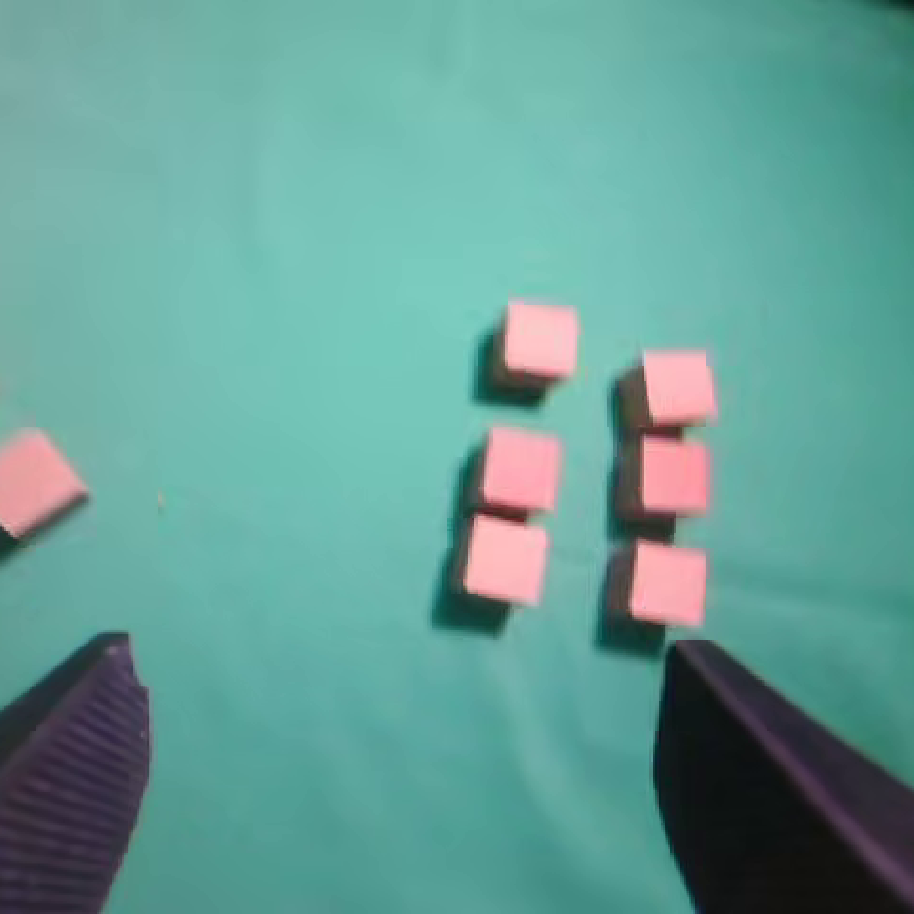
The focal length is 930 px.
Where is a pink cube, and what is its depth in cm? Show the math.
Location: (27, 484)
Edges: (1, 447), (50, 518)
Apparent size = sqrt((50 - 1)^2 + (518 - 447)^2) = 86 px
Real size ≈ 3.0 cm
Distance = focal length * real size / apparent size = 930 * 3.0 / 86 = 32.4 cm
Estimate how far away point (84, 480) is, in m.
0.365
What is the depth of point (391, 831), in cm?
35.8
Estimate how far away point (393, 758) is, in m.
0.363
